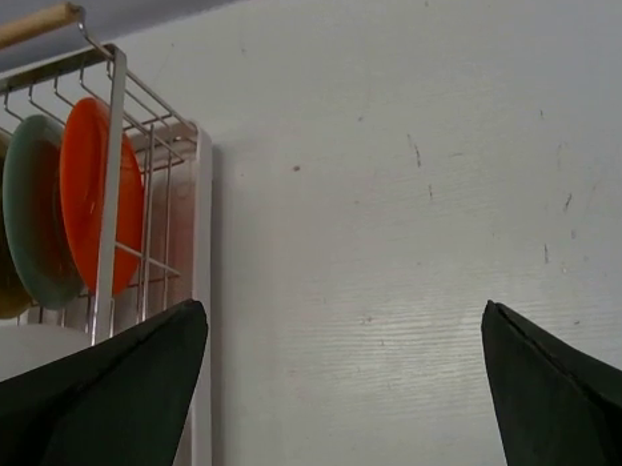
If you counted objects on each side of the photo's vertical midline, which side's count, left or right, would leave out the rack at (171, 145)?
Right

With the least rotation, the arm should get the orange plate at (85, 136) off the edge of the image. Should the camera yaw right or left?
Right

With x growing to the right, is centre_x minus the rack at (171, 145)'s x greater than zero?
Yes

